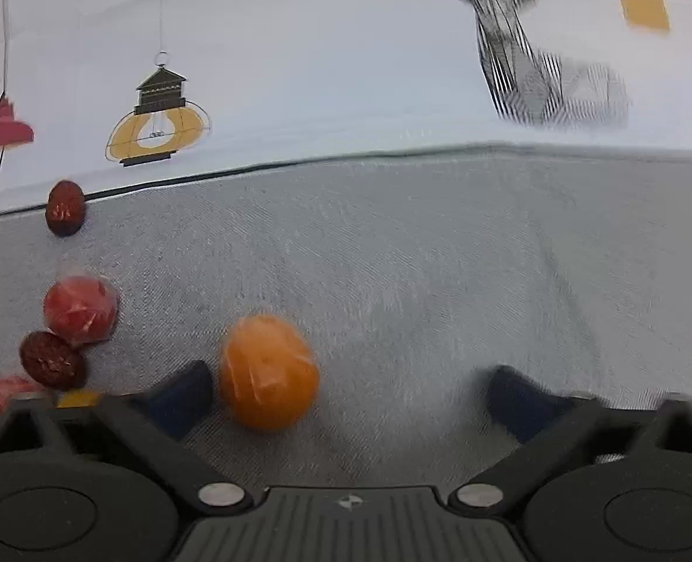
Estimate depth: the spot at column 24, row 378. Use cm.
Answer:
about 14.6 cm
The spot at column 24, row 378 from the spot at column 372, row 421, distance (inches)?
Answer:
about 5.7 in
